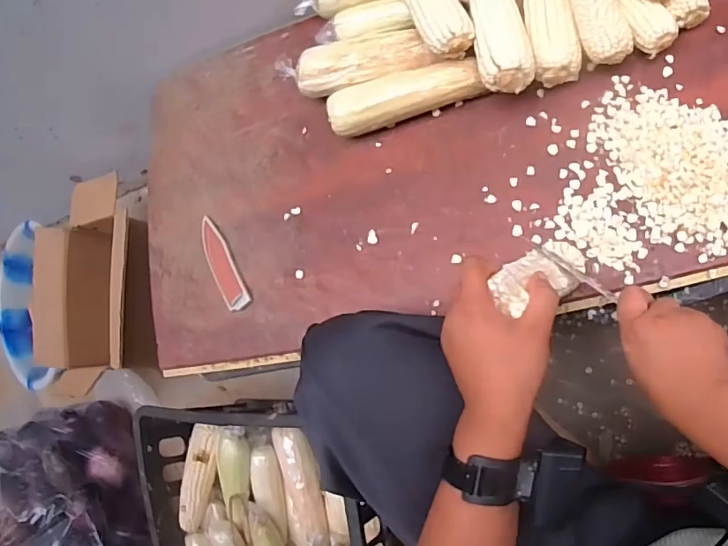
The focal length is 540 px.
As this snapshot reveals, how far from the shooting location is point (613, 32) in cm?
43.0

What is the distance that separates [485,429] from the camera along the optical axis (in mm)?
367

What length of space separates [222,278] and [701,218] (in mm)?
521

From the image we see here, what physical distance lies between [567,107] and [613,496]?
15.32 inches

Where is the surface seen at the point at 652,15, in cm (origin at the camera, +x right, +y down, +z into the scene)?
(26.6, -25.3, 42.6)

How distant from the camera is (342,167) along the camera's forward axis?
58.0 cm

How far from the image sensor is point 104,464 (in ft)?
2.880

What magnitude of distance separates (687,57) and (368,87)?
13.08 inches

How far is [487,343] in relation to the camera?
376mm

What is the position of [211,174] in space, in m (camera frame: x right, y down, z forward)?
(-0.197, -0.116, 0.656)

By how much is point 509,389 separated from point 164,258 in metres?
0.492

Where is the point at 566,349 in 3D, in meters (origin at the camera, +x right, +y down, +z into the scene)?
(0.288, 0.114, 0.740)

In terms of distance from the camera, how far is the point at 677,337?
34.6 cm

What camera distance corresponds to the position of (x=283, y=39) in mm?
638

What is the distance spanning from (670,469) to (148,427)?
0.707m

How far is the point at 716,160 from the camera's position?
421 millimetres

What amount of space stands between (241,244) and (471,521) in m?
0.402

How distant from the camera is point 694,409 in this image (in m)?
0.312
